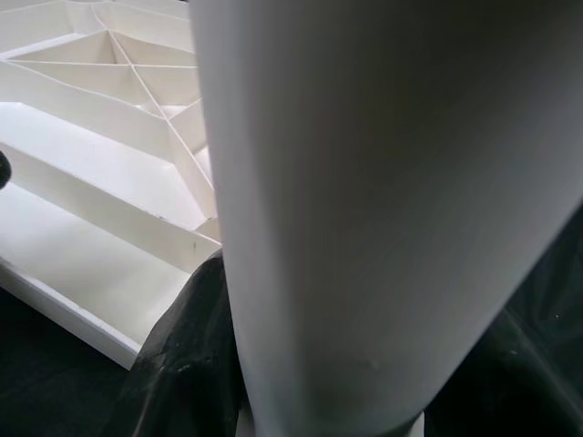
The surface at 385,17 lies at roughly 0.038 m from the camera.
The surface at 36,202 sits 0.192 m from the camera.
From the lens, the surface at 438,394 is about 0.061 m away.
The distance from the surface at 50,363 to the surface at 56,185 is 0.098 m.
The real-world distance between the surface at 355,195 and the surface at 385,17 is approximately 0.021 m.
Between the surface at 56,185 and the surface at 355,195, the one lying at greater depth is the surface at 56,185.
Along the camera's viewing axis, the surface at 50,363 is 0.126 m out.
